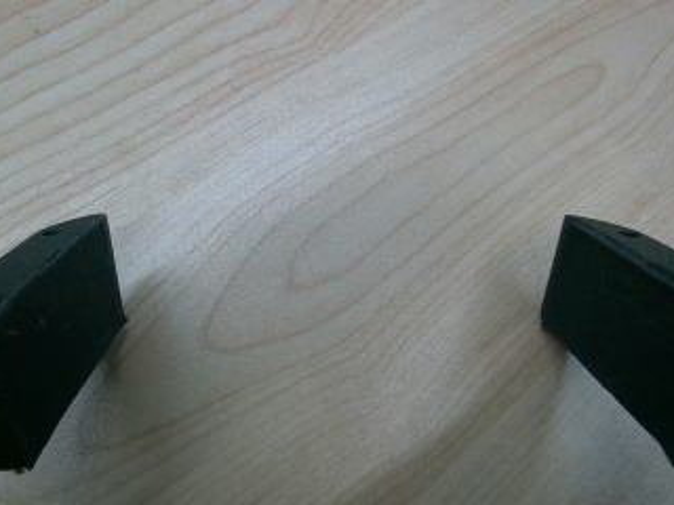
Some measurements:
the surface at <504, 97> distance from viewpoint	4.9 in
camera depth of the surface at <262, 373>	3.7 in
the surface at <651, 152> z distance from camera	4.8 in
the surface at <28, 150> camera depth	4.2 in
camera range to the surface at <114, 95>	4.5 in
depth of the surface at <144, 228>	4.1 in
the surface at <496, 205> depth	4.4 in
